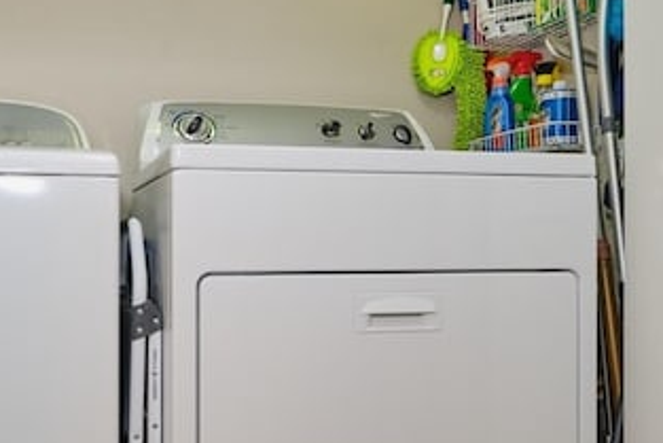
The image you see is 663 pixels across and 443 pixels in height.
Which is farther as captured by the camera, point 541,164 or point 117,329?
point 541,164

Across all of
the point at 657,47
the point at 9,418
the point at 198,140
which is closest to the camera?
the point at 9,418

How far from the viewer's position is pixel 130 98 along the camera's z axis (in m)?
1.73

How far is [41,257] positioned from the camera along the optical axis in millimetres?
1032

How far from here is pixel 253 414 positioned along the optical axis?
1.09m

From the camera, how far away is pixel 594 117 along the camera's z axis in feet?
5.30

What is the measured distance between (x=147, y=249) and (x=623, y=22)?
2.91 feet

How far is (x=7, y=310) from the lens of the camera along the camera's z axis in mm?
1012

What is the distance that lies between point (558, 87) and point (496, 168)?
373 millimetres

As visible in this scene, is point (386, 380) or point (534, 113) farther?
point (534, 113)

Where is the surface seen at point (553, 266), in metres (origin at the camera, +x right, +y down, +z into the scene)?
(0.36, 0.08, 1.29)

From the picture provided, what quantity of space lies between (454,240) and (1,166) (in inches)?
28.3

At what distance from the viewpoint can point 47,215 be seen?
3.40 ft

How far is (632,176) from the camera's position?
49.7 inches

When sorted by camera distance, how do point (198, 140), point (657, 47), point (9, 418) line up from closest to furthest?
point (9, 418), point (657, 47), point (198, 140)

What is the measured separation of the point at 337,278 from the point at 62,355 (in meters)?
0.44

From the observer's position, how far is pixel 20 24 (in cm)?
163

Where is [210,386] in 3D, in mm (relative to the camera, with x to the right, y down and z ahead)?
(-183, 249, 1066)

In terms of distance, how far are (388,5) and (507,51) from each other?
1.22 feet

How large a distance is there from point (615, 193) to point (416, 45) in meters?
0.85

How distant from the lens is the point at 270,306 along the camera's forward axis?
1.10 metres

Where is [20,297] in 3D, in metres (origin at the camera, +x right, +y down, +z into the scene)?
(-0.47, 0.11, 1.02)

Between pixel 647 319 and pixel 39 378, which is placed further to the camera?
pixel 647 319
